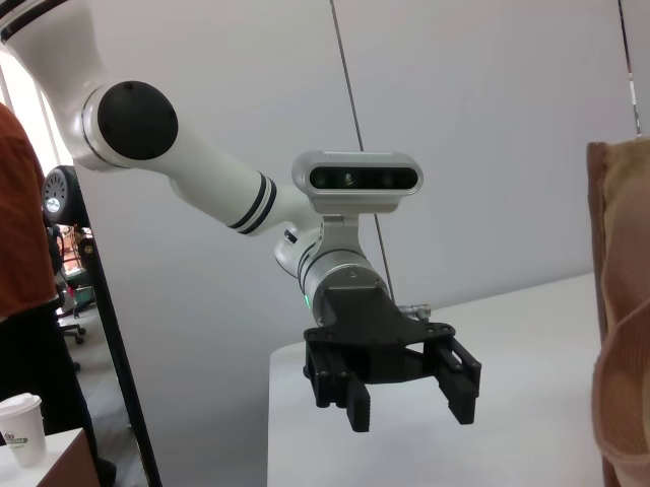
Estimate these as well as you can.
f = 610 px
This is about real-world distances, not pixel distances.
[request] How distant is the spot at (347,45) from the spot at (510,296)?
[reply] 16.8 inches.
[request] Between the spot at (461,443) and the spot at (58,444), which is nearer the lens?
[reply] The spot at (461,443).
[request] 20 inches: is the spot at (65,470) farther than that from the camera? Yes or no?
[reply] Yes.
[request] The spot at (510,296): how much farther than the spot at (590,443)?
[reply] 17.0 inches.
